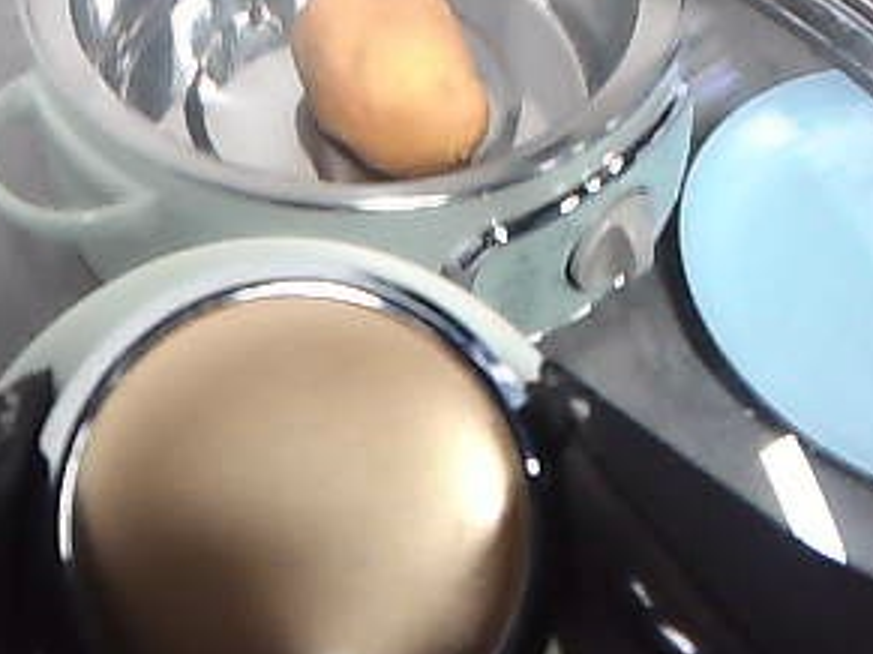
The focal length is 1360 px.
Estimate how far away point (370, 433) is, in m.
0.10
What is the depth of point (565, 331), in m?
0.53
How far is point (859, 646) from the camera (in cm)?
8.1
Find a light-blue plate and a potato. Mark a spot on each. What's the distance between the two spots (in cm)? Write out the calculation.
Light-blue plate: pixel (859, 292), depth ≈ 52.8 cm
Potato: pixel (379, 46), depth ≈ 48.3 cm
Difference across the image ≈ 20.9 cm
Depth difference = 52.8 - 48.3 = 4.5 cm
Distance = √(difference across the image² + depth difference²) = √(20.9² + 4.5²) = 21.4 cm
